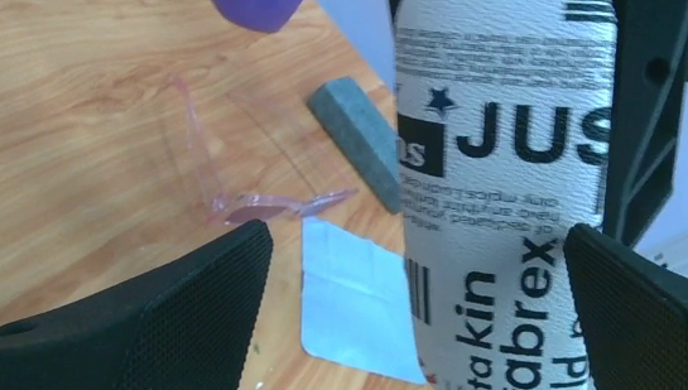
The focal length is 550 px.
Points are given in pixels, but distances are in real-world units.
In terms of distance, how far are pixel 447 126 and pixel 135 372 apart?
9.2 cm

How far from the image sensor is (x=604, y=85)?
129 mm

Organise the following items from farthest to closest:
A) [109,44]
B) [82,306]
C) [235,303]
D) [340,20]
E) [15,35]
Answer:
[340,20] → [109,44] → [15,35] → [235,303] → [82,306]

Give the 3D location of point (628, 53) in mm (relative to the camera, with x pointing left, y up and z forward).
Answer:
(-91, 45, 163)

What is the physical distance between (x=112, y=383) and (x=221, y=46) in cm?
51.6

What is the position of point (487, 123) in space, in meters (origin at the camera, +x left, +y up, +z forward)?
(-0.038, 0.019, 0.138)

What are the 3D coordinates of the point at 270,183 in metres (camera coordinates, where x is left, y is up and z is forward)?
(0.063, 0.011, 0.499)

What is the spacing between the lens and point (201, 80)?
51.0 cm

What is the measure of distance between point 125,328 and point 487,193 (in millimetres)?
95

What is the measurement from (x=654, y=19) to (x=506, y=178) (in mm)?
76

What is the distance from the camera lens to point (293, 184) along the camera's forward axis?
20.51 inches

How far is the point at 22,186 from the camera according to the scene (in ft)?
1.150

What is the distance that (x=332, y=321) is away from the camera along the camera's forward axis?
1.506 ft

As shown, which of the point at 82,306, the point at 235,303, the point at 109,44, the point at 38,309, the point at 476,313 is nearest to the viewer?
the point at 82,306

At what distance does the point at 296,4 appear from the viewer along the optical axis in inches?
24.25

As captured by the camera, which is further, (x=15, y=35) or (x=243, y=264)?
(x=15, y=35)

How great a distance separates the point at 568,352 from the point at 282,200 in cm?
30.8

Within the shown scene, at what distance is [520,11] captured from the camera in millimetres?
129

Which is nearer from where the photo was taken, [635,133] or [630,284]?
[630,284]

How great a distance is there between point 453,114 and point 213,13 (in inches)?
19.57

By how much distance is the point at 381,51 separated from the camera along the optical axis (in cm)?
79.1

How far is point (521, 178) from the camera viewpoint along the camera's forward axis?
0.462 feet

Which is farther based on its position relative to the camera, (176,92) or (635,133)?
(176,92)
